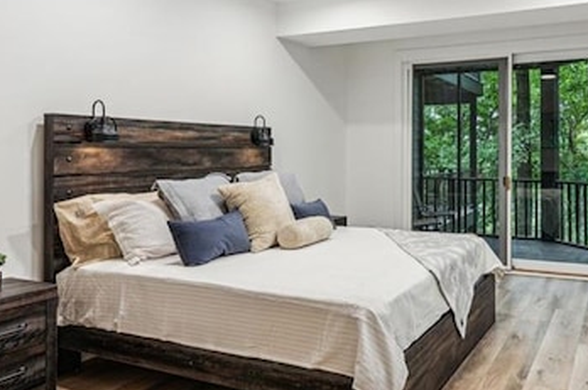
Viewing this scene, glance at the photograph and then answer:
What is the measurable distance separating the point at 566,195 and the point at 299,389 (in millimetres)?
3731

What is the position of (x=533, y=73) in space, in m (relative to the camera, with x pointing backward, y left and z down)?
(-5.00, -2.38, -1.21)

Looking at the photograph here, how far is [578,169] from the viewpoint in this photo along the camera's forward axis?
4.85m

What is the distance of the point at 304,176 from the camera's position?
563cm

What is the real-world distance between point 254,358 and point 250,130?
2.57 m

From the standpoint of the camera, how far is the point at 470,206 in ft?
18.4

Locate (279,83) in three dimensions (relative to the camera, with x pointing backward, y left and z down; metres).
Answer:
(-5.24, 0.12, -1.09)

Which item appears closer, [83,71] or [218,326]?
[218,326]

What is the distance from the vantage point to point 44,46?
336cm

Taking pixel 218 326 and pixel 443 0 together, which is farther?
pixel 443 0

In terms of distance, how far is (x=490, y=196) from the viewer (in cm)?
542

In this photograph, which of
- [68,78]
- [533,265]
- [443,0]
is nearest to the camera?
[68,78]

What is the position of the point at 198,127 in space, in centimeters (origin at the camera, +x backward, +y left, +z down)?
(-427, 71, -53)

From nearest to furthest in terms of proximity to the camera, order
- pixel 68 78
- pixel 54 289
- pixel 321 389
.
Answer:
pixel 321 389 → pixel 54 289 → pixel 68 78

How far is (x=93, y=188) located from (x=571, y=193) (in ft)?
13.6

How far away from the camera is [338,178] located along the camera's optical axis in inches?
242

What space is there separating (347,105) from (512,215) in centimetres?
226

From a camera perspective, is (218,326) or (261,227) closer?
(218,326)

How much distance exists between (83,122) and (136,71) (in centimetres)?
58

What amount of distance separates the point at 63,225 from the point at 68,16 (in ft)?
4.15

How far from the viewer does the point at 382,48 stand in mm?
5901

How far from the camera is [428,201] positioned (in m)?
5.92

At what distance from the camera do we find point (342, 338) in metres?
2.30
